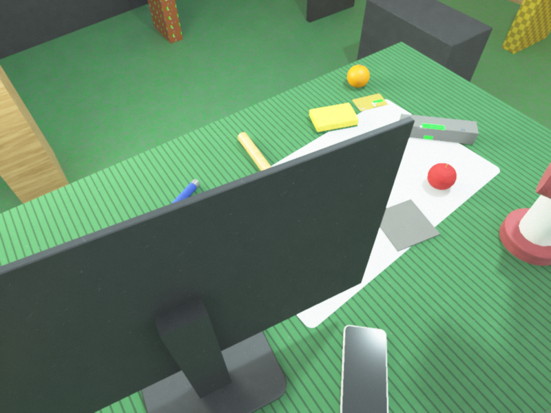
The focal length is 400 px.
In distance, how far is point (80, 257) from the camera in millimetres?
327

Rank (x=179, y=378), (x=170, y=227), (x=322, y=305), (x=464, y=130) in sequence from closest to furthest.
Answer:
1. (x=170, y=227)
2. (x=179, y=378)
3. (x=322, y=305)
4. (x=464, y=130)

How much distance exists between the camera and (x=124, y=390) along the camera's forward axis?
55.3 centimetres

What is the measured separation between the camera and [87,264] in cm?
33.7

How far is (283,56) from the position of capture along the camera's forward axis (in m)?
2.600

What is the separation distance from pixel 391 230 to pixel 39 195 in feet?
5.016

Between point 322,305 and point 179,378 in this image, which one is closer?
point 179,378

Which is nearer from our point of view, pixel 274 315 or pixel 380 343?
pixel 274 315

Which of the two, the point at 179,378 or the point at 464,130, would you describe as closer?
the point at 179,378

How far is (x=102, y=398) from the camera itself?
53.8cm

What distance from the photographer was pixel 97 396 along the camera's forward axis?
528mm

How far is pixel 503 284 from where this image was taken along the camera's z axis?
770 millimetres

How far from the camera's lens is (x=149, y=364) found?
1.736ft

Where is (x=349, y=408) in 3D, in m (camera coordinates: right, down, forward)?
(0.116, 0.318, 0.632)

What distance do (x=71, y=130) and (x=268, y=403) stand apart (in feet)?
6.618

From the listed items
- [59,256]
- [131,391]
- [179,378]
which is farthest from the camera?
[179,378]

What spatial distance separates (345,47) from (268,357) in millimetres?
2409

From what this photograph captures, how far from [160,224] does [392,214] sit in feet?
2.087

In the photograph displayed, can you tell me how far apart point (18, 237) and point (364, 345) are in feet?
2.421

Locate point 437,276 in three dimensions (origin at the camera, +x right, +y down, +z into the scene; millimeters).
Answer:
(316, 136, 783)

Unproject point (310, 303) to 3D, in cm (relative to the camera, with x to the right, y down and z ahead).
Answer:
(5.5, 15.5, 63.8)

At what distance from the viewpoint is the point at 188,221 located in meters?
0.357

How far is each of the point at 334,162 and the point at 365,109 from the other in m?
0.766
